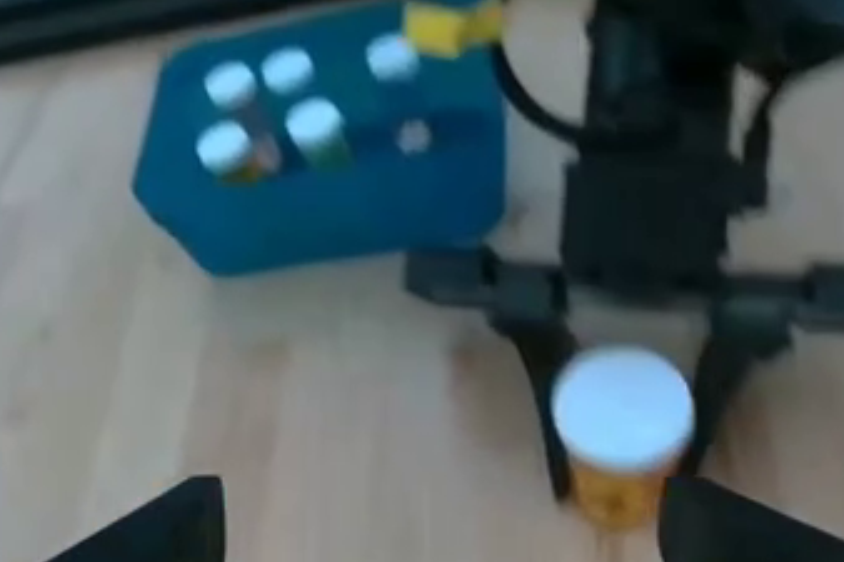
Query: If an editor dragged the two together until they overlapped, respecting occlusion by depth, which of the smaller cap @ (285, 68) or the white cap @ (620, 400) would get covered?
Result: the smaller cap
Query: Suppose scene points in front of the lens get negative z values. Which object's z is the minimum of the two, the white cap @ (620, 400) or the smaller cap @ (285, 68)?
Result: the smaller cap
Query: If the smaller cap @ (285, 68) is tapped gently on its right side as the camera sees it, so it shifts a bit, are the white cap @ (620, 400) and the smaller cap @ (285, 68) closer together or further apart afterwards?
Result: further apart
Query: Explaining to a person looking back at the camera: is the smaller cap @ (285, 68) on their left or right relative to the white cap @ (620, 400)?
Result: right
